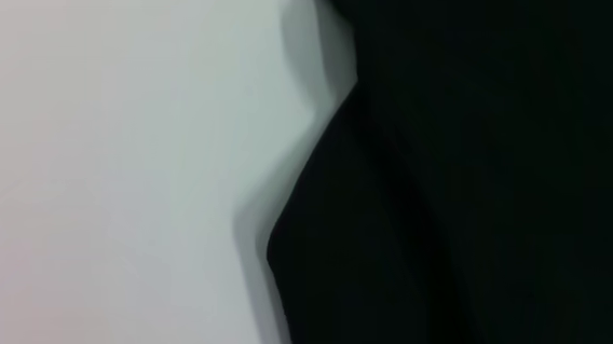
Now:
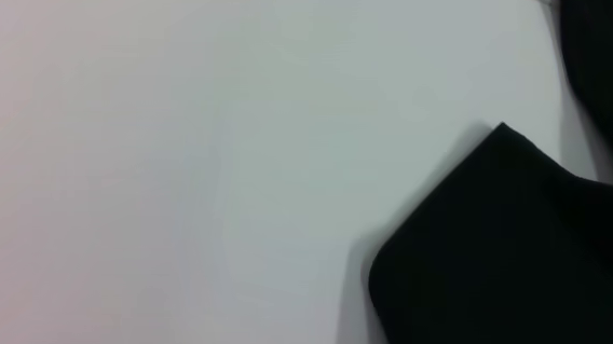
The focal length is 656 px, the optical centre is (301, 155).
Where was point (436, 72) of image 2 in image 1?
out of view
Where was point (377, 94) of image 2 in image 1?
[33, 22]
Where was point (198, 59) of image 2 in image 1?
out of view
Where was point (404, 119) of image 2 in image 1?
[74, 49]
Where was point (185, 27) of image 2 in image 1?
out of view
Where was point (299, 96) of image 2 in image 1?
out of view
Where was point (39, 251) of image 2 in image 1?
out of view
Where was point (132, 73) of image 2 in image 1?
out of view
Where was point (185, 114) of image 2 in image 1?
out of view
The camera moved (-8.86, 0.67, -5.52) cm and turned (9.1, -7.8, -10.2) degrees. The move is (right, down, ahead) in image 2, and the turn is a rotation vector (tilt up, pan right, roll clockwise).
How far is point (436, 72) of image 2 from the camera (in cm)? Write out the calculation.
In image 1: out of view, so can't triangulate
Depth by eye ≈ 32.0 cm
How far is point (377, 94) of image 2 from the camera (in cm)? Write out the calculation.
In image 1: (33, 22)
Lens distortion: small
Without the rotation = (33, 22) rotated by (-9.1, 7.8, 10.2) degrees = (154, 96)
Parallax in x = 154 - 377 = -223 px
Pixels from centre = 154 - 301 = -147 px
Depth = (focal length · move right - pixels from centre · move ahead) / parallax = (656 · (-8.86) - (-147) · (-5.52)) / (-223) = (-5812.16 - 811.44) / (-223) = -6623.6 / (-223) = 29.7 cm
